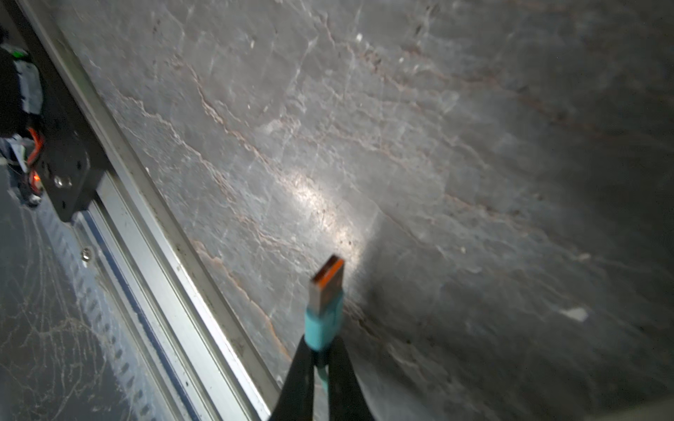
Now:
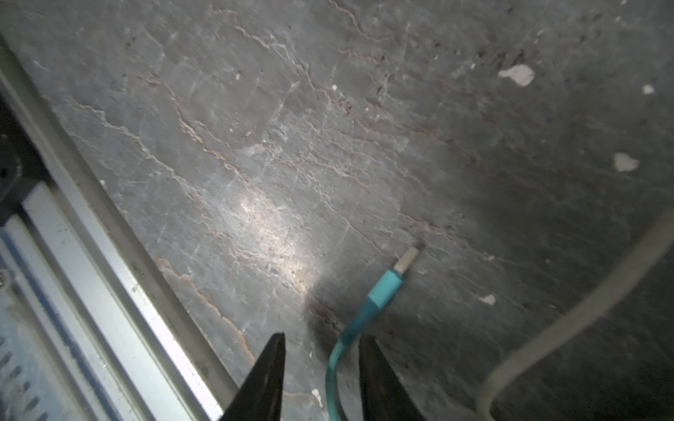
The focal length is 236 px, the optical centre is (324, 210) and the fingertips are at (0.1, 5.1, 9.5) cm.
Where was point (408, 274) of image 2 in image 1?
[455, 272]
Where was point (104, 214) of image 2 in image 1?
[152, 199]
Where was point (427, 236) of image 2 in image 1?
[482, 224]
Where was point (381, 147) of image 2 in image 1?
[420, 109]
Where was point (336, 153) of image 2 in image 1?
[361, 122]
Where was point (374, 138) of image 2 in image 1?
[410, 98]
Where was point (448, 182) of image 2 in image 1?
[518, 150]
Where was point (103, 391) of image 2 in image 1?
[163, 352]
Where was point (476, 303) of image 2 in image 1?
[555, 317]
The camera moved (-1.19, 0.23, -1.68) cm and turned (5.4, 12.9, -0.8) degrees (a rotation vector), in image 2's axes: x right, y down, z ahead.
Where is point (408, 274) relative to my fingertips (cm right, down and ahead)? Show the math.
In image 1: (455, 272)
Lens distortion: small
Corrected for the turn = (455, 272) rotated by (-5.4, -12.9, 0.8) degrees = (394, 291)
Disparity in y = 291 - 274 = 17 px
Pixels from centre = 291 - 210 = 81 px
Depth = (focal length * move down - pixels from centre * move ahead) / disparity = (236 * 0.23 - 81 * (-1.68)) / 17 = (54.28 - (-136.08)) / 17 = 190.36 / 17 = 11.2 cm
Right of the camera: about 4.0 cm
Down from the camera: about 2.8 cm
Offset = (right, down, depth) - fingertips = (4.0, 2.8, 11.2) - (0.1, 5.1, 9.5) = (3.9, -2.3, 1.7) cm
Between the fingers? no
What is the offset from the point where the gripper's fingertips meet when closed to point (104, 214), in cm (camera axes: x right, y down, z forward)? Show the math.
In image 1: (152, 199)
Lens distortion: small
Corrected for the turn = (152, 199) rotated by (-5.4, -12.9, 0.8) degrees = (53, 218)
Disparity in x = 53 - 104 = -51 px
Pixels from centre = 53 - 324 = -271 px
Depth = (focal length * move right - pixels from centre * move ahead) / disparity = (236 * (-1.19) - (-271) * (-1.68)) / (-51) = (-280.84 - 455.28) / (-51) = -736.12 / (-51) = 14.4 cm
Right of the camera = (x - centre x) * depth / focal length = (104 - 324) * 14.4 / 236 = -13.4 cm
Down from the camera = (y - centre y) * depth / focal length = (214 - 210) * 14.4 / 236 = 0.2 cm
Offset = (right, down, depth) - fingertips = (-13.4, 0.2, 14.4) - (0.1, 5.1, 9.5) = (-13.5, -4.9, 4.9) cm
Between the fingers? no
